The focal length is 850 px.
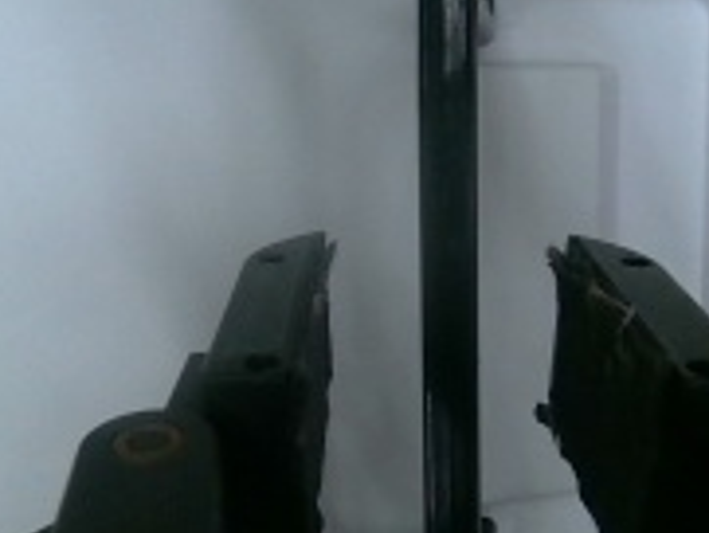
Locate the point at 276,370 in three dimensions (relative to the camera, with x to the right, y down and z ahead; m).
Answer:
(-0.007, 0.009, 0.077)

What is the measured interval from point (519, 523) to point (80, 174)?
103mm

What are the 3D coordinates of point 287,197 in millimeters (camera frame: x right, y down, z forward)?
(-11, -11, 142)

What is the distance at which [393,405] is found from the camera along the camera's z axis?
154 millimetres

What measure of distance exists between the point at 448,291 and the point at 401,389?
0.067 meters

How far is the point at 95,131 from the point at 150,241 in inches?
0.75

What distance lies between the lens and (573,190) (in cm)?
16.6

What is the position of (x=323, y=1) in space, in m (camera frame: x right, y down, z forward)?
(-0.005, -0.043, 0.138)

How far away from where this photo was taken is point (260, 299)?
0.091 meters

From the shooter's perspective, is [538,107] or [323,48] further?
[538,107]

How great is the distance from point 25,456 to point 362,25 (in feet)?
0.296

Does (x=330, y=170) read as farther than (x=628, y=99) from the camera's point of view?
No

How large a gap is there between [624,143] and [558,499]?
0.234ft

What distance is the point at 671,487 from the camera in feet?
0.251

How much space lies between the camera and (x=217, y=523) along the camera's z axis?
0.063 meters

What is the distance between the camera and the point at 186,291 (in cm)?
13.9

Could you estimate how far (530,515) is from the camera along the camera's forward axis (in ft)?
0.542

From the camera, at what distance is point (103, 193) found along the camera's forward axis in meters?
0.134

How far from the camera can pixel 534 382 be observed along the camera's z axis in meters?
0.166

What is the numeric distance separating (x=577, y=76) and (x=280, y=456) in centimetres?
11.2

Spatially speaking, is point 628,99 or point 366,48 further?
point 628,99
